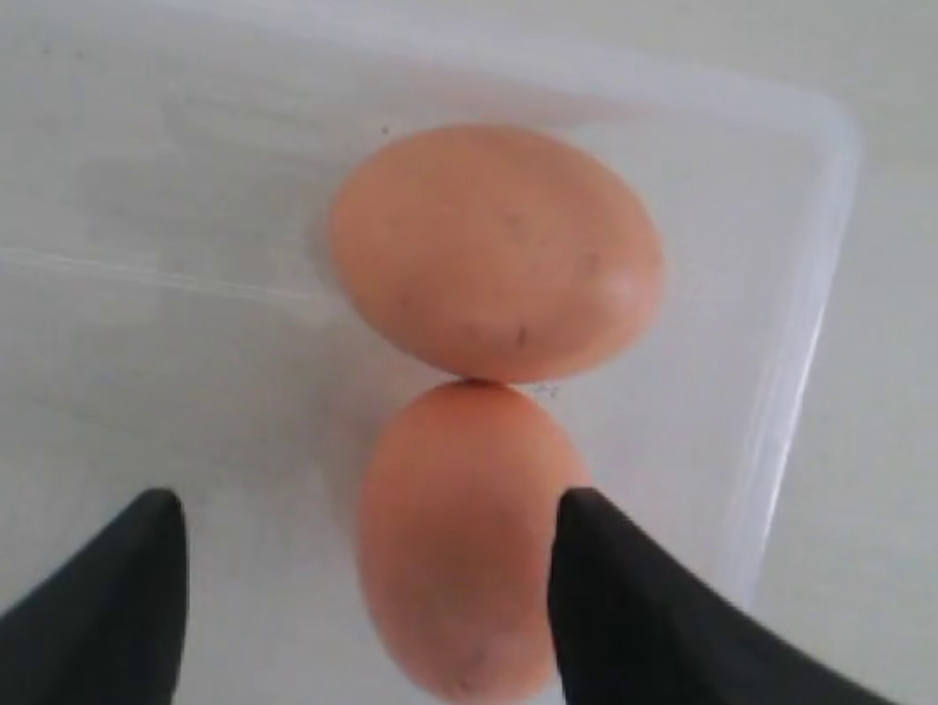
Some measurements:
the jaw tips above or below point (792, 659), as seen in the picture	Above.
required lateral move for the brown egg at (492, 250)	Right.
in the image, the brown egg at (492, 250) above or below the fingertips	Above.
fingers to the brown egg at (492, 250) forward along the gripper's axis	0.029m.
